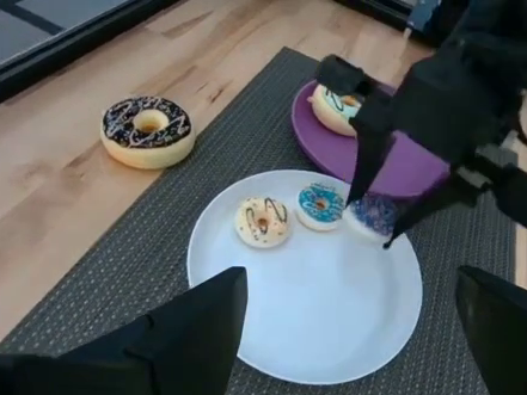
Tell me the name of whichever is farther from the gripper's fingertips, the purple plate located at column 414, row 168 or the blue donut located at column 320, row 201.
the purple plate

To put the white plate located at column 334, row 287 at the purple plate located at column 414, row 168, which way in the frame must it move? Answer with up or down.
up

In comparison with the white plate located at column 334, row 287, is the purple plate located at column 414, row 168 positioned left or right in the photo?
right

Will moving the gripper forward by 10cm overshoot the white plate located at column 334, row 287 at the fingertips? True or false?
false

